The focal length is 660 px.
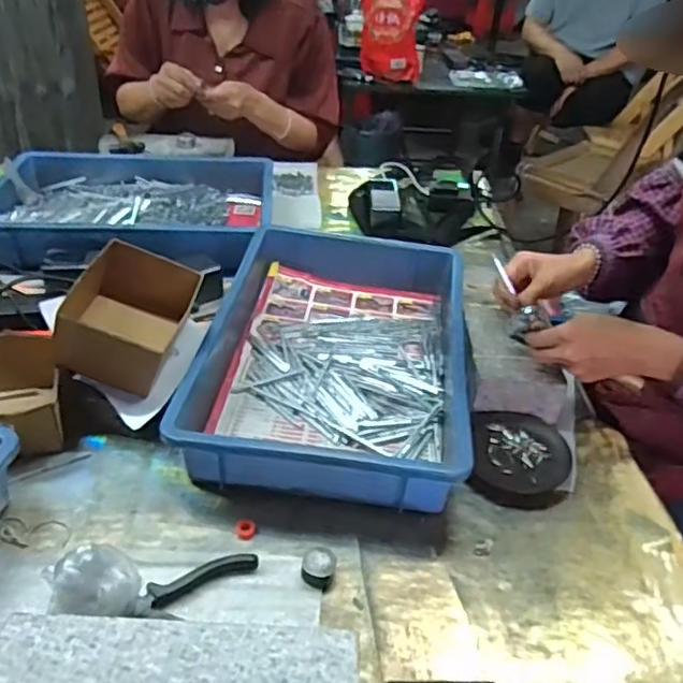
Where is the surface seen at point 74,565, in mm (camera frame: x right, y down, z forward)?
(-203, 170, 500)

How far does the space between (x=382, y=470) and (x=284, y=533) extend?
11.1cm

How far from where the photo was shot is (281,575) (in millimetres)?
582

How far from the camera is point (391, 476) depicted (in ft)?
2.038

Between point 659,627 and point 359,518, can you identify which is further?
point 359,518

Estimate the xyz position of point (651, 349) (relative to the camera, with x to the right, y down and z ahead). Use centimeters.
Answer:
(31.8, 0.8, 67.7)

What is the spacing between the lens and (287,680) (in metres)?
0.431

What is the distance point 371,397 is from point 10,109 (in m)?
1.793

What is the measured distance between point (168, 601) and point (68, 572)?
0.091 metres

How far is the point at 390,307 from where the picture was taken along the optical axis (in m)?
0.951

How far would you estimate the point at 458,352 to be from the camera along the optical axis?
0.747 m

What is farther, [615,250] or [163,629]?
[615,250]

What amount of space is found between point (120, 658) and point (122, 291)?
1.502ft

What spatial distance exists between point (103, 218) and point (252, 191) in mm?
302

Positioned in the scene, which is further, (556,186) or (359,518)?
(556,186)

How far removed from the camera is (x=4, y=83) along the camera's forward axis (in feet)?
6.417

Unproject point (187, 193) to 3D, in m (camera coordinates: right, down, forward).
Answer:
(-0.276, -0.264, 1.178)

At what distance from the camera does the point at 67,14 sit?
2.022 metres

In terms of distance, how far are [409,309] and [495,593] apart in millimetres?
455

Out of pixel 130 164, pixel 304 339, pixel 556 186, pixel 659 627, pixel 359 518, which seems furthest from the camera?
pixel 556 186

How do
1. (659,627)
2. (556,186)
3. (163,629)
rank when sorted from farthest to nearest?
(556,186) → (659,627) → (163,629)

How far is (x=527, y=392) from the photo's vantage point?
0.748 m

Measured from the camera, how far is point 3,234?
967 mm
